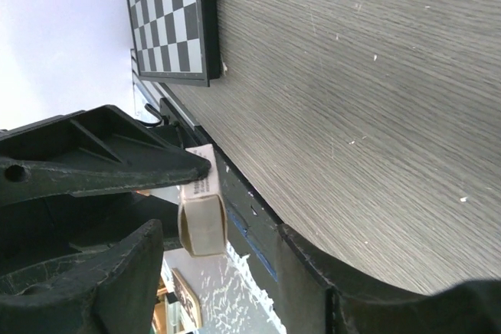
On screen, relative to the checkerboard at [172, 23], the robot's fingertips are lower.
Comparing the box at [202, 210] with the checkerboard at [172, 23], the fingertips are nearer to the box.
